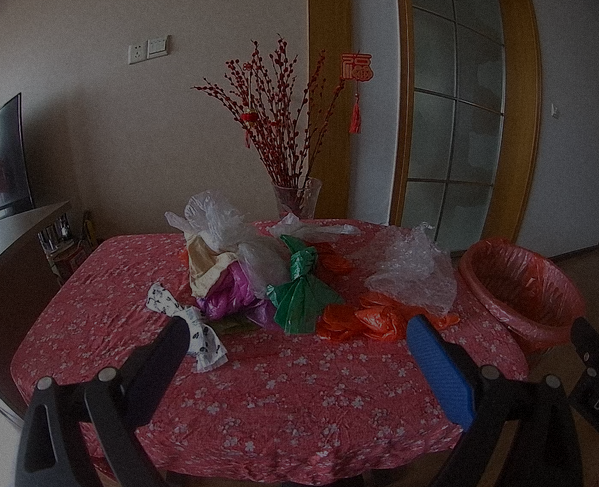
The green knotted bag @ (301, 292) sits 11.4 inches from the camera.
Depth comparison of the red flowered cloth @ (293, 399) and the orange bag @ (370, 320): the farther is the orange bag.
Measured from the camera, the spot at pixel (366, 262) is 16.3 inches away.
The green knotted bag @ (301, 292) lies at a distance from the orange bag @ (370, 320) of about 3.2 inches.
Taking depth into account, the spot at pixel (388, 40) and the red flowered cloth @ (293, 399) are 44.6 inches apart.
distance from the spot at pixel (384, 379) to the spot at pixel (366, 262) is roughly 8.4 inches
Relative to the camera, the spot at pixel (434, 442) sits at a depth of 6.4 inches.
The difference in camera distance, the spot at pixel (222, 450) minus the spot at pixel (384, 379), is -2.6 inches.
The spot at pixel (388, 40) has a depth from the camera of 29.5 inches.
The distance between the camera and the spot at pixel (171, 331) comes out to 3.5 inches.
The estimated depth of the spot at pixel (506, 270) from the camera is 17.7 inches.
